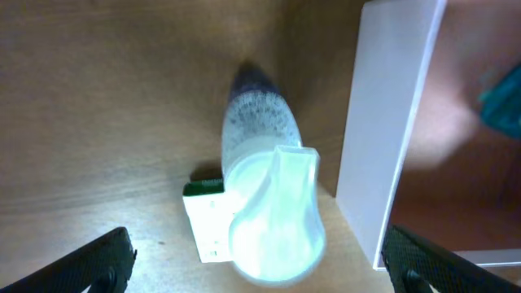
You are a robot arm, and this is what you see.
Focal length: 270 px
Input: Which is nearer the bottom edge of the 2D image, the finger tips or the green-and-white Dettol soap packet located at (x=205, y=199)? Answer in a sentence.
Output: The finger tips are nearer the bottom of the 2D image than the green-and-white Dettol soap packet located at (x=205, y=199).
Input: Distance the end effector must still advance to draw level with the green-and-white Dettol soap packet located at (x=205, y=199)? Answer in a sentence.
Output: The axial distance from the jaws to the green-and-white Dettol soap packet located at (x=205, y=199) is 0.129 meters.
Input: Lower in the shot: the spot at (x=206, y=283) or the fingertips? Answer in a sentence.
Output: The spot at (x=206, y=283) is lower in the shot.
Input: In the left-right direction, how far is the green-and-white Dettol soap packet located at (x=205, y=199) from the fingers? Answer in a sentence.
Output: The lateral move that lines the hand up with the green-and-white Dettol soap packet located at (x=205, y=199) is 0.052 meters to the left.
